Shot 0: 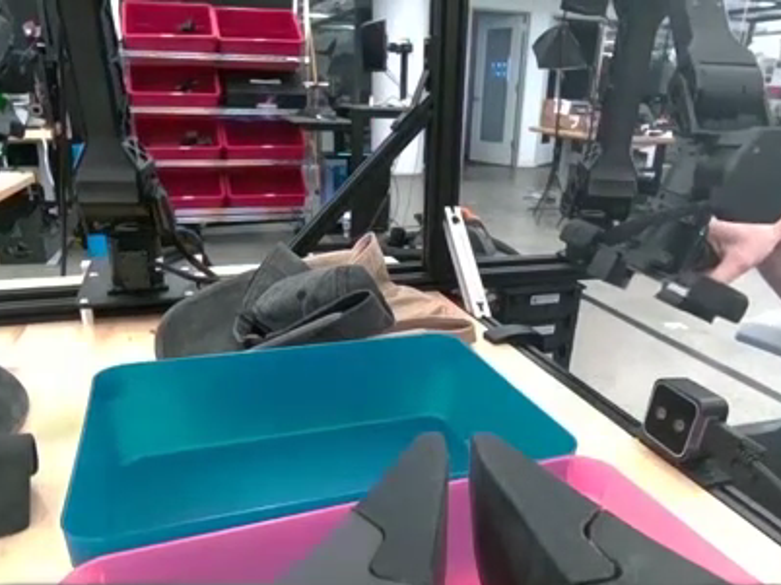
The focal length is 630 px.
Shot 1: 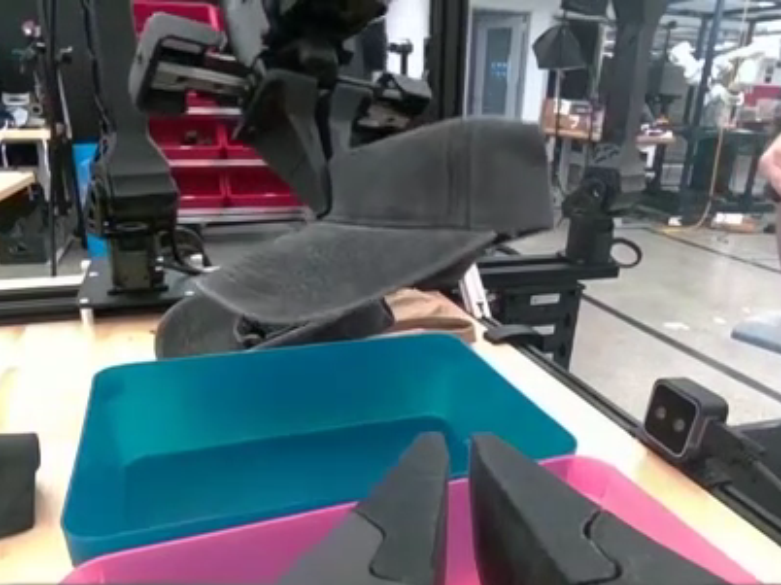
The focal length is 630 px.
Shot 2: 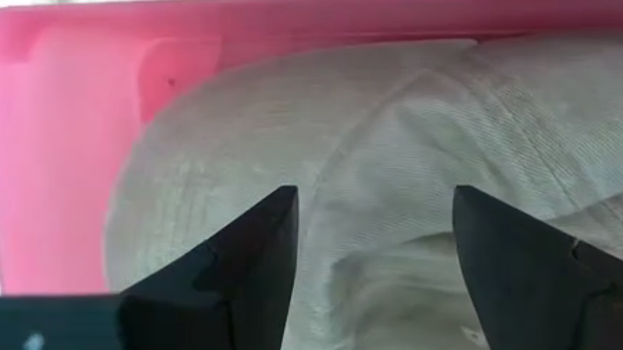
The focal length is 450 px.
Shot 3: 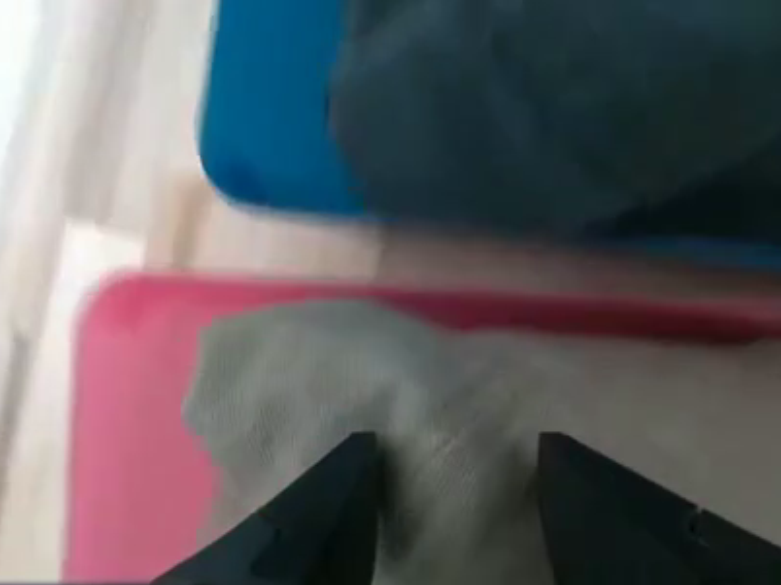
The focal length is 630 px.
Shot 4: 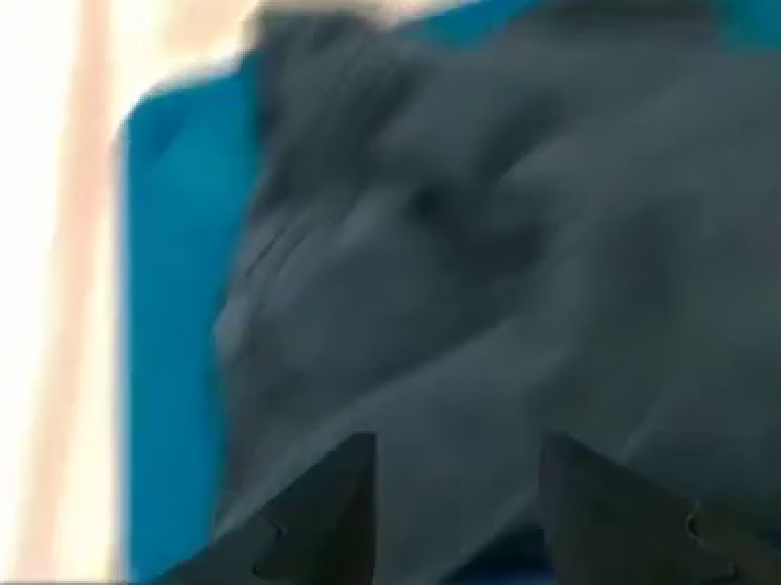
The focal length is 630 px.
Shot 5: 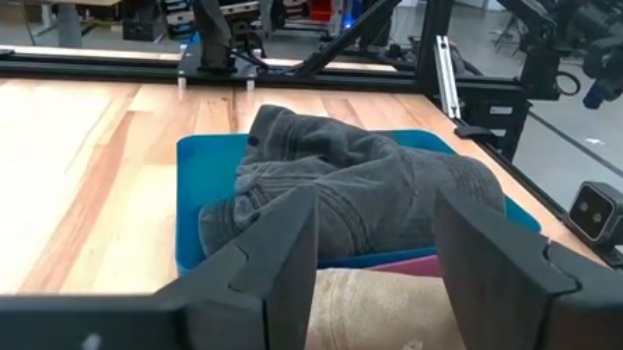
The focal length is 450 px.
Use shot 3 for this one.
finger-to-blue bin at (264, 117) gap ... 4 inches
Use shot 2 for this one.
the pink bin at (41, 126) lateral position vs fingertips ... left 4 inches
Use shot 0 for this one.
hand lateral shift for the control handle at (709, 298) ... right 8 inches
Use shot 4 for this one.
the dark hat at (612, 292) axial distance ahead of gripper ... 2 inches
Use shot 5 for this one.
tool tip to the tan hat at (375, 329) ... 5 inches
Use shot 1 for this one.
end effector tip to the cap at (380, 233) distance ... 9 inches
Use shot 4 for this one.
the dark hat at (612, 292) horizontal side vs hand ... right
